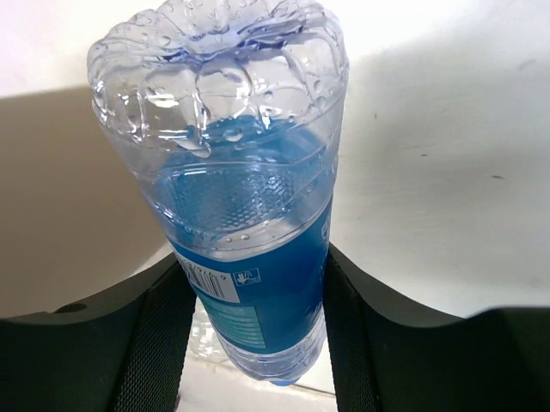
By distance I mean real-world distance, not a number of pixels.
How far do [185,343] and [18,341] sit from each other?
8.1 centimetres

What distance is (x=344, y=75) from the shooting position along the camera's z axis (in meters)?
0.211

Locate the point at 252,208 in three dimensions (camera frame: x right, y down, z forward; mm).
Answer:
(-6, -1, 91)

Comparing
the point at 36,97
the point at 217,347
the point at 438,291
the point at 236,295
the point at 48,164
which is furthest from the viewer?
the point at 217,347

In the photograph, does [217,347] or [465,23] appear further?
[217,347]

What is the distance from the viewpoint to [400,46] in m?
0.193

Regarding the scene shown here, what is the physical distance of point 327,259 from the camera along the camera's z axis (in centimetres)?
12.8

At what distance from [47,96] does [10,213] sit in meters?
0.107

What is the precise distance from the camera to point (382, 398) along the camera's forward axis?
70 millimetres

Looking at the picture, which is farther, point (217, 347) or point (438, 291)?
point (217, 347)

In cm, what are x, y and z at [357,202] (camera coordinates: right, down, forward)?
(6.3, -0.6, 25.6)

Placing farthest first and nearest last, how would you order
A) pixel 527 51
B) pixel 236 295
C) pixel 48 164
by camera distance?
pixel 48 164, pixel 527 51, pixel 236 295

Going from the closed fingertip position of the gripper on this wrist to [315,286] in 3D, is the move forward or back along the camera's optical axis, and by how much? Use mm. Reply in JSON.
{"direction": "back", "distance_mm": 24}

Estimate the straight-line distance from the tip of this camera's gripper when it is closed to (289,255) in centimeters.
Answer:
5.0

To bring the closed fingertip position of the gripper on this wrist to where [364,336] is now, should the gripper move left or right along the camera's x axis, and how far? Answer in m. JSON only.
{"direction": "right", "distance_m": 0.026}

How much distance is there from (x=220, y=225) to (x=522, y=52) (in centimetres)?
18.2

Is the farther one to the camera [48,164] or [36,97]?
[36,97]

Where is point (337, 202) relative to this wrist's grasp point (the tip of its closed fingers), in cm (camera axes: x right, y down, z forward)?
(5.5, -2.3, 11.5)

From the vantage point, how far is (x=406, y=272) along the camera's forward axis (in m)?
0.267

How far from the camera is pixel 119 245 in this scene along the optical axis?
234 mm

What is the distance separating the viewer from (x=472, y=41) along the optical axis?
0.580ft

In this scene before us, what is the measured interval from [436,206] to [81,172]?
0.236m

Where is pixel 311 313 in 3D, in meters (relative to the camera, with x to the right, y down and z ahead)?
(0.015, 0.041, 0.135)

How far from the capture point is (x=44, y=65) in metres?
0.346

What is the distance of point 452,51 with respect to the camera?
0.183m

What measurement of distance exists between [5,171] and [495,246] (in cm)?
30.3

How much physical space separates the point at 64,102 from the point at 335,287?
23.7 cm
